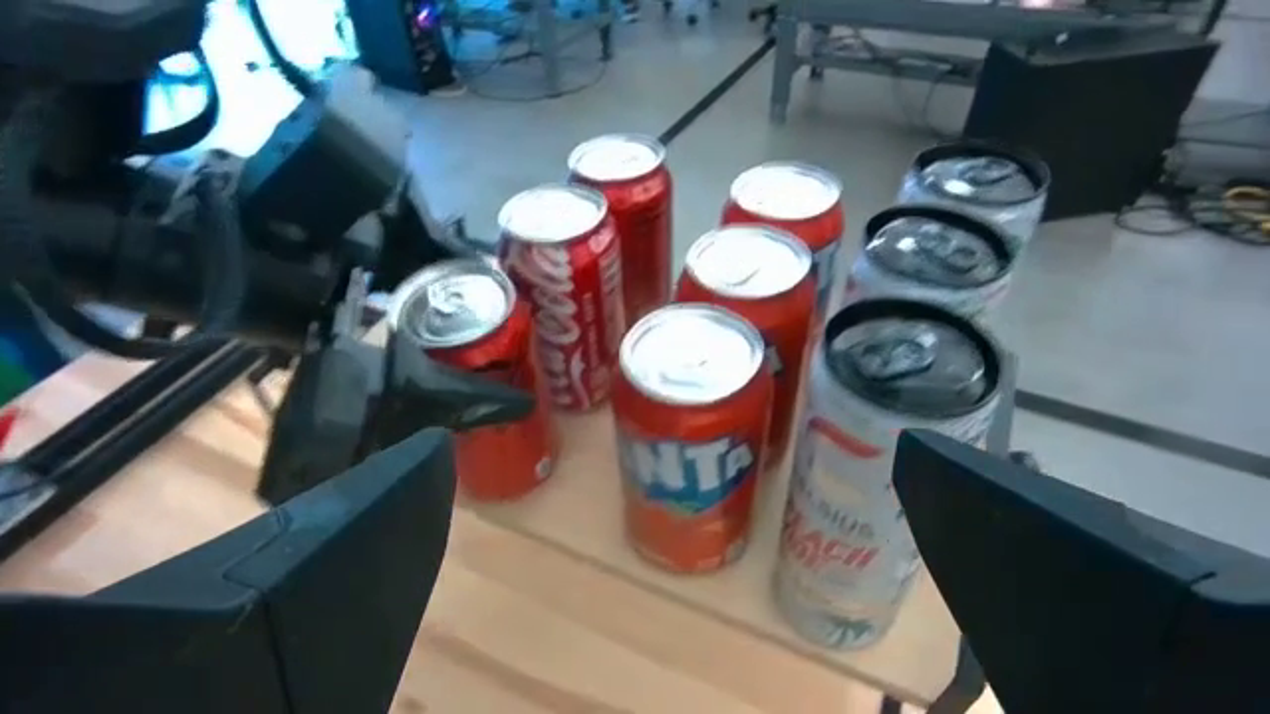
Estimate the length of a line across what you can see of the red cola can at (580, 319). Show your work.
Physical span ≈ 12.7 cm
Edge pixels: (543, 187), (603, 399)
Span in the image = √((603 - 543)² + (399 - 187)²) = 220 px
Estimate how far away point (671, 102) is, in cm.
311.2
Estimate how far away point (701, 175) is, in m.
2.58
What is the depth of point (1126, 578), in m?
0.07
